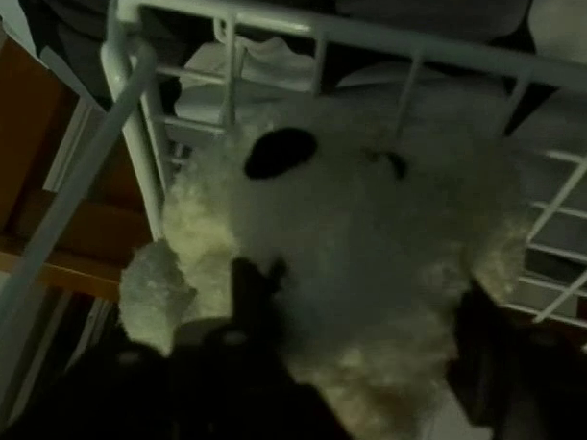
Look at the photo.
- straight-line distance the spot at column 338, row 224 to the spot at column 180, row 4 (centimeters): 8.5
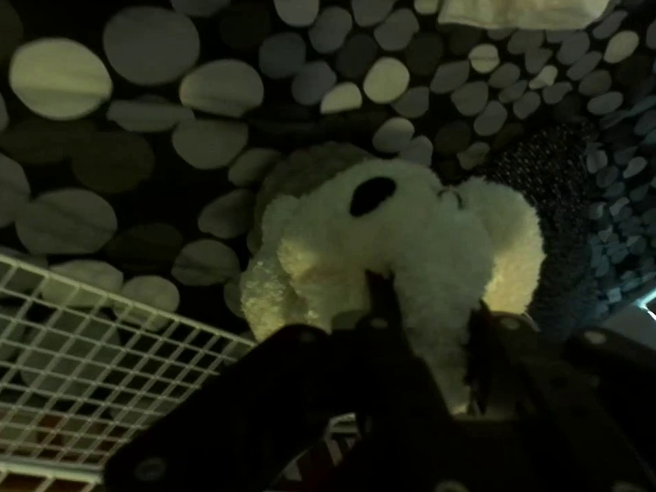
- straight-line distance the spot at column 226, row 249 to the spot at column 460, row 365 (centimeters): 57.2
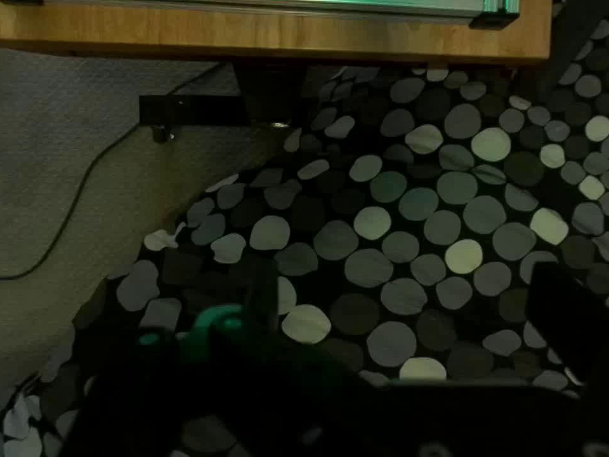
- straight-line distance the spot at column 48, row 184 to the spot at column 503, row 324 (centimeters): 111.5
